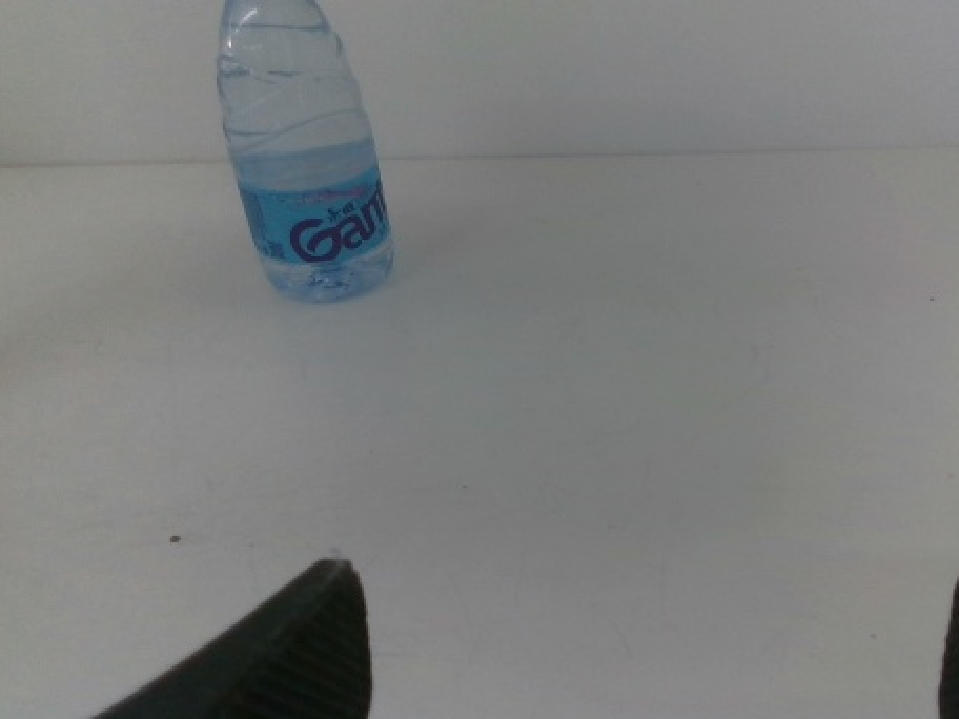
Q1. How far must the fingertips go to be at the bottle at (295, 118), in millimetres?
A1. 370 mm.

